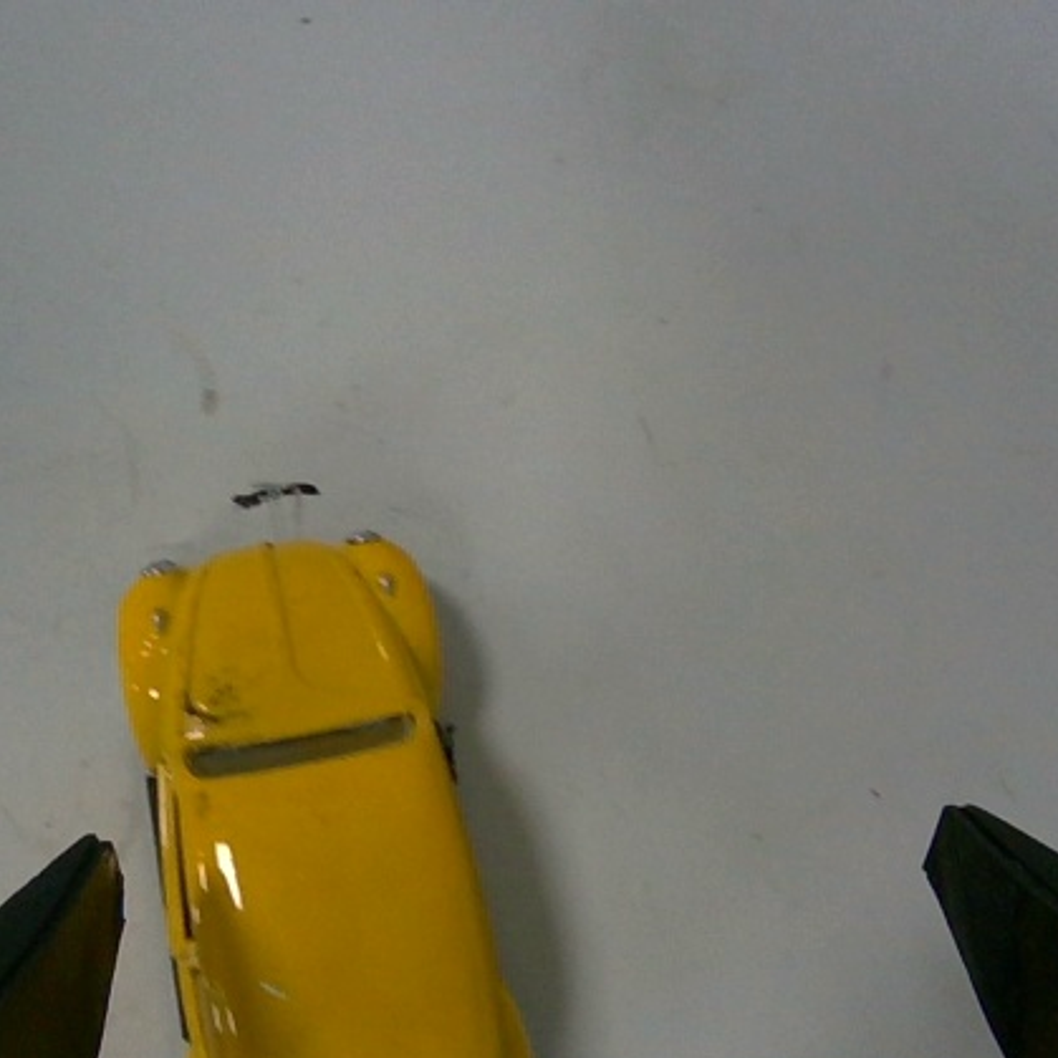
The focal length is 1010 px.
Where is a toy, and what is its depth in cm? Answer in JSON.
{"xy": [359, 1054], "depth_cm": 11.4}
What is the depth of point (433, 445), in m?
0.177
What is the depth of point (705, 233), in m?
0.203
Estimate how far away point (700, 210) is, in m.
0.205
